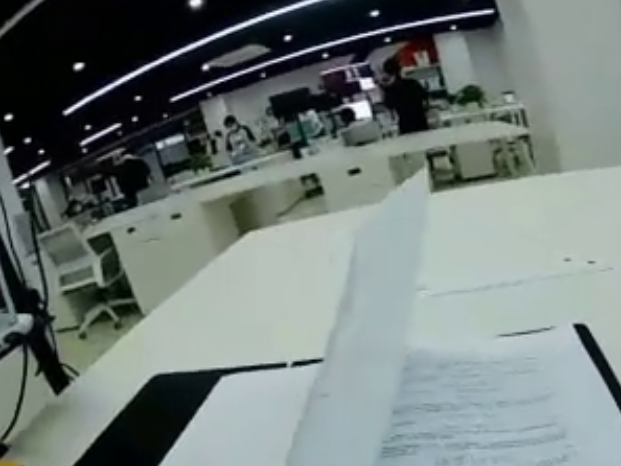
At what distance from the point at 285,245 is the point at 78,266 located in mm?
2623

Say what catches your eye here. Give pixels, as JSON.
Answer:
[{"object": "page", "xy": [360, 320]}]

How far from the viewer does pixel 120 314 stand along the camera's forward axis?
10.411ft

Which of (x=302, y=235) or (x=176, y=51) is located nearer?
(x=302, y=235)

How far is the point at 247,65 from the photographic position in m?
6.055

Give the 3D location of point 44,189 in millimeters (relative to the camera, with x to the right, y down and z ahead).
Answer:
(-3521, -721, 5158)

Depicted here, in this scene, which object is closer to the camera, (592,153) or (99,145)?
(592,153)

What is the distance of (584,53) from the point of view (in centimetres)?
219.1

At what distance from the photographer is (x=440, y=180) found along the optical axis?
4.804m

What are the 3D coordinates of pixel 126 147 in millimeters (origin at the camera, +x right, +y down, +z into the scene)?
(-2548, -1284, 5782)

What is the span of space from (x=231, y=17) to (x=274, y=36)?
122.5 cm

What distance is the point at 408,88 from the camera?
4.062 meters

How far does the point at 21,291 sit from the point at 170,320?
0.250 m

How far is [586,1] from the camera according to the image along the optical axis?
6.831 feet

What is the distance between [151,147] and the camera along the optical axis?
5.639 meters

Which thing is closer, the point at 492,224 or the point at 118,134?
the point at 492,224

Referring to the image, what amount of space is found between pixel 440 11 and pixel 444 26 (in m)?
0.266

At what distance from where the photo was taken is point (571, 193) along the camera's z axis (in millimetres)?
796
